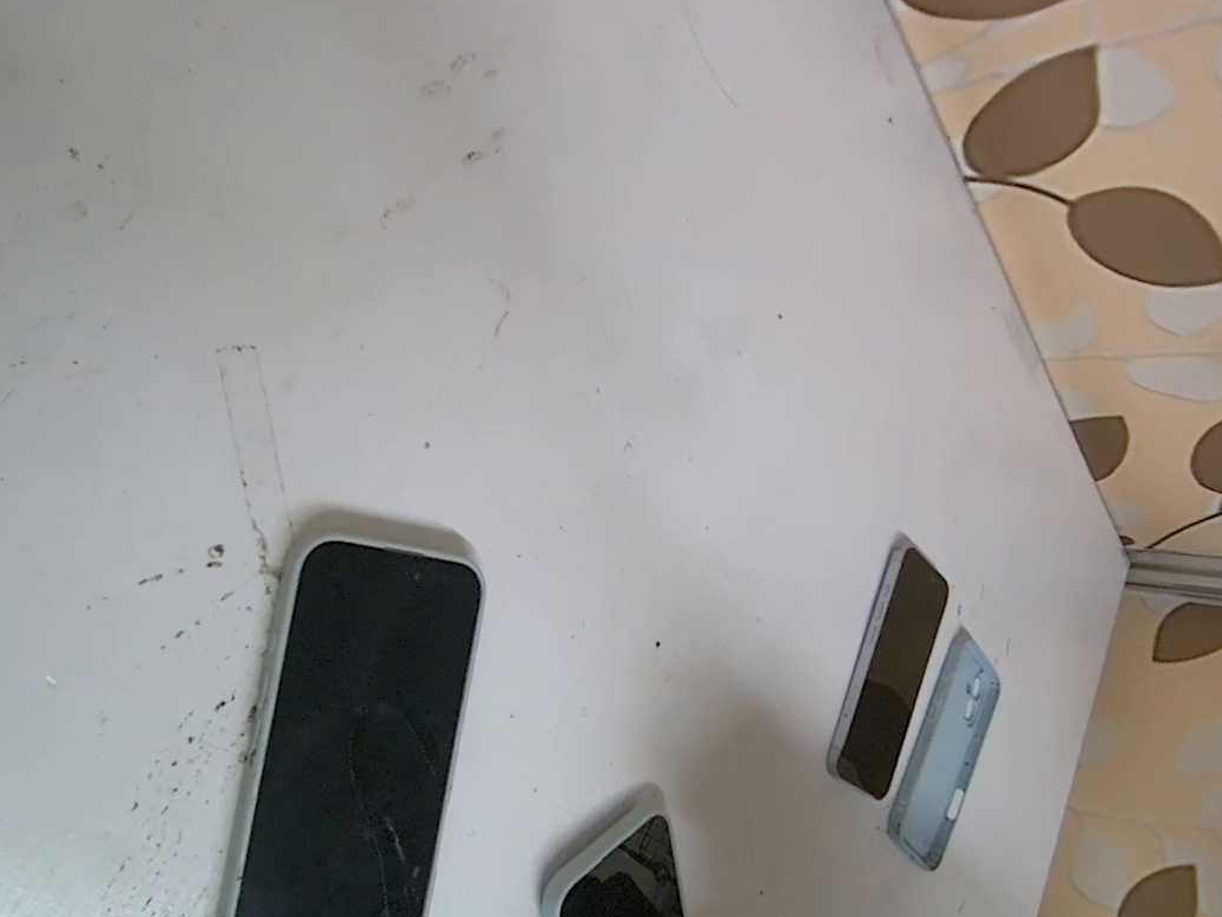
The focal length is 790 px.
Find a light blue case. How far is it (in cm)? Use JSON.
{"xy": [953, 729], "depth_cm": 58.4}
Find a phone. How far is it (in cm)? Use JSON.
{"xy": [377, 606], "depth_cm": 27.2}
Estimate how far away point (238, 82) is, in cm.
24.1
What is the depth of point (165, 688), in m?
0.240
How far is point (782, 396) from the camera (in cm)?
42.6
